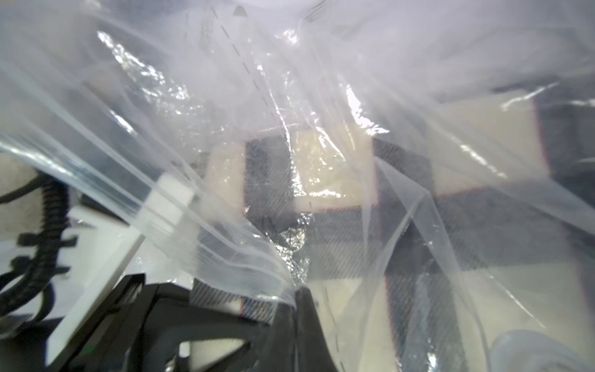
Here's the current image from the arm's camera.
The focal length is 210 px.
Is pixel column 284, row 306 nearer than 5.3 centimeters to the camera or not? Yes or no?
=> No
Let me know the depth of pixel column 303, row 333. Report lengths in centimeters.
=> 6.9 centimeters, roughly.
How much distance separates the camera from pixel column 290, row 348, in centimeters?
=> I'd estimate 6.5 centimeters.
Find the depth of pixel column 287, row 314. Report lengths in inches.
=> Its depth is about 3.0 inches.
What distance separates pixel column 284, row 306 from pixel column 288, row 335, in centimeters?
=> I'd say 1.3 centimeters.
